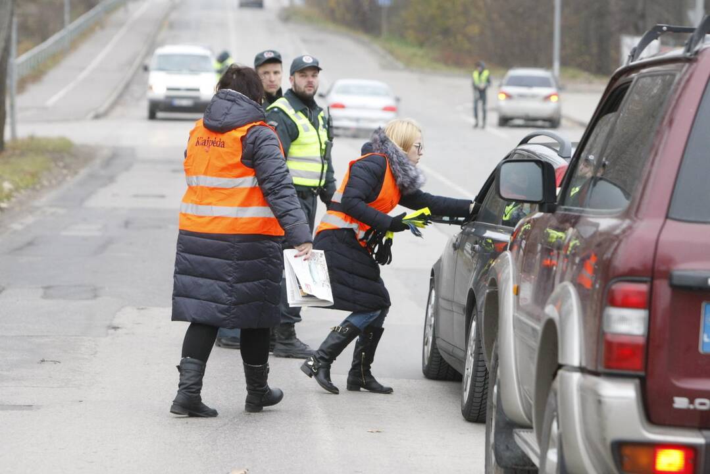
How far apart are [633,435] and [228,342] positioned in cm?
1185

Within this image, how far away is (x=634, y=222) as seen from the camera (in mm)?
7648

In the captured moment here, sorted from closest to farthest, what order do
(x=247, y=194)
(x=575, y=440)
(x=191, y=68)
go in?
1. (x=575, y=440)
2. (x=247, y=194)
3. (x=191, y=68)

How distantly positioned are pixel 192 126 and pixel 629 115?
192ft

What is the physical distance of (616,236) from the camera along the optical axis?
7684 mm

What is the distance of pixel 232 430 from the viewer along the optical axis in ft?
45.7

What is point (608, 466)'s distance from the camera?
7.52 meters

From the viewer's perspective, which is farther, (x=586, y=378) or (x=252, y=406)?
(x=252, y=406)

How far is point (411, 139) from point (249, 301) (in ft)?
7.42

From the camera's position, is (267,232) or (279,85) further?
(279,85)

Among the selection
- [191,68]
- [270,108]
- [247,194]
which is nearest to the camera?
[247,194]

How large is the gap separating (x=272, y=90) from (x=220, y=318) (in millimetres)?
5508

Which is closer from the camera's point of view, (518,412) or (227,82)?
(518,412)

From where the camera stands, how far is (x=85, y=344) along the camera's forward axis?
18437 millimetres

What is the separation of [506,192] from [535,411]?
1.78 m

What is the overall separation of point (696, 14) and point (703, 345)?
64288 millimetres

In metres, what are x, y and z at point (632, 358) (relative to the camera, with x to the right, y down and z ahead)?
(0.80, 0.35, 7.48)

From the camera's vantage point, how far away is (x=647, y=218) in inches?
300

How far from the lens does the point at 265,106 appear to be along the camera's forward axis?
1934 centimetres

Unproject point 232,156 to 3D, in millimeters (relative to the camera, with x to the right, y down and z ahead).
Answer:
(-671, -442, 14219)

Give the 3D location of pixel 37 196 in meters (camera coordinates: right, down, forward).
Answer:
(-4.82, -0.61, 39.31)

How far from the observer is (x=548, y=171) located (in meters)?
10.2

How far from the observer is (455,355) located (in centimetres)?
1559
